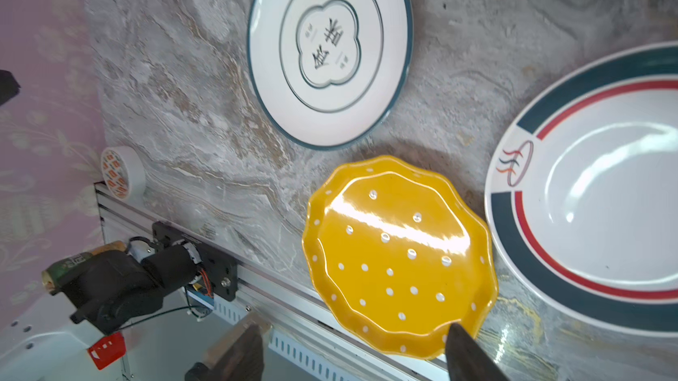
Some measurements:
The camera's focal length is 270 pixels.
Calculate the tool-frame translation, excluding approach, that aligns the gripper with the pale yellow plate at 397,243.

4.7 cm to the right and 8.7 cm down.

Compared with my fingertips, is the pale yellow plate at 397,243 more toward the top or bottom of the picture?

Top.

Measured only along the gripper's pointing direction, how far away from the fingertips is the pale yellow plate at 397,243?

Approximately 16.5 cm.

